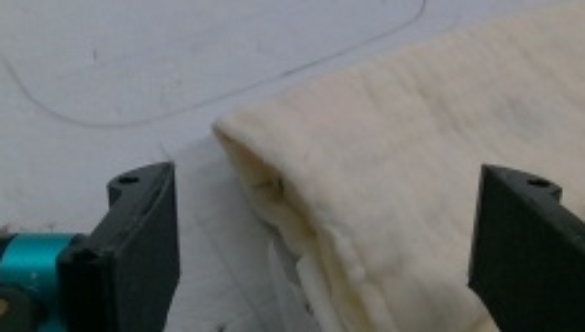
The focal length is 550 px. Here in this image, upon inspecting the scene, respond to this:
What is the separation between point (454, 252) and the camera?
0.115 metres

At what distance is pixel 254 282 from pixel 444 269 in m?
0.044

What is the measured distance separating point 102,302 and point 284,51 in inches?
4.75

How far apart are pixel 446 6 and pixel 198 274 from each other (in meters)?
0.139

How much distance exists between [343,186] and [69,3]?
0.108 meters

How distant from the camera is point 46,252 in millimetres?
76

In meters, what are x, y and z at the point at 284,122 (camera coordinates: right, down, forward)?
(-0.002, -0.010, 0.126)

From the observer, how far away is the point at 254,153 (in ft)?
0.397

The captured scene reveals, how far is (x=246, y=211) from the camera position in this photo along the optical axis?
5.36 inches

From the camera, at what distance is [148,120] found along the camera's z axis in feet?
0.482

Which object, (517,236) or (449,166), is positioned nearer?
(517,236)

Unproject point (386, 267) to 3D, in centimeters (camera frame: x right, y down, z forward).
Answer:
(1.8, 1.9, 10.6)

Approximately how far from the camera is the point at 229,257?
0.129 m

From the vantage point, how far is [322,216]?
10.9 cm

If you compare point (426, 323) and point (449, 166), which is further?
point (449, 166)

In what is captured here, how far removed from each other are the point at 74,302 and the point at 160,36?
0.115 m

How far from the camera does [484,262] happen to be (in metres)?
0.093

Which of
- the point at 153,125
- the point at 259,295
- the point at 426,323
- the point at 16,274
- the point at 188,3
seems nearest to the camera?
the point at 16,274

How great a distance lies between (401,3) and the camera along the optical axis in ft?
0.654

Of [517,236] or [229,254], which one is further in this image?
[229,254]

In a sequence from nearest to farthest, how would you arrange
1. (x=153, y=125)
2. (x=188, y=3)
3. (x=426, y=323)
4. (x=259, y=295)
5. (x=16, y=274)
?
(x=16, y=274) < (x=426, y=323) < (x=259, y=295) < (x=153, y=125) < (x=188, y=3)

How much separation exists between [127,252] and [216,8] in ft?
0.407

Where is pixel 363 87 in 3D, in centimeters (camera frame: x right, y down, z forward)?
(1.8, -2.0, 14.2)
